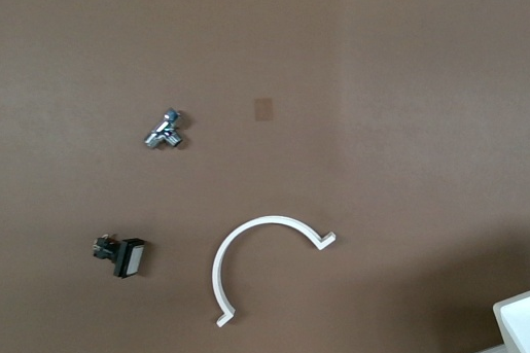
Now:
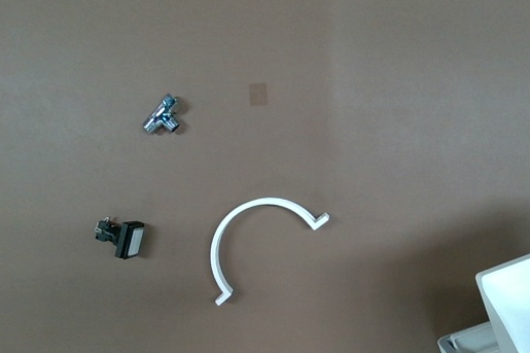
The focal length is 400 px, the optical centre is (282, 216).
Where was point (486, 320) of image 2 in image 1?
[498, 344]
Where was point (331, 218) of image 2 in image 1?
[338, 238]
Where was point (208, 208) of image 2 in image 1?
[210, 226]
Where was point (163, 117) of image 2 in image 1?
[165, 132]
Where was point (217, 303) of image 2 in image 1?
[218, 324]
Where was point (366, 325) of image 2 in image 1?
[373, 348]
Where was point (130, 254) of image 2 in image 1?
[129, 273]
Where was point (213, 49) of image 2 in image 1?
[218, 63]
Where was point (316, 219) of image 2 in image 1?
[322, 239]
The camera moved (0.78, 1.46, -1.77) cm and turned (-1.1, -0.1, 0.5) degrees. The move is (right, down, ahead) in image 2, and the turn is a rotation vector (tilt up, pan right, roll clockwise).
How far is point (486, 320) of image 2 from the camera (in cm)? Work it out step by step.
In image 1: (498, 344)
Lens distortion: small
Corrected for the turn = (498, 344) rotated by (1.1, 0.1, -0.5) degrees = (499, 334)
Shift in y = 334 - 320 = 14 px
Pixels from centre = 334 - 216 = 118 px
Depth = (focal length * move down - pixels from centre * move ahead) / shift = (400 * 1.46 - 118 * (-1.77)) / 14 = (584 - (-208.86)) / 14 = 792.86 / 14 = 56.6 cm
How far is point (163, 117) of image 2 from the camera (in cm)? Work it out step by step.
In image 1: (165, 132)
Lens distortion: small
Corrected for the turn = (165, 132) rotated by (1.1, 0.1, -0.5) degrees = (165, 125)
Shift in y = 125 - 117 = 8 px, too small to triangulate
Estimated depth ≈ 53.8 cm
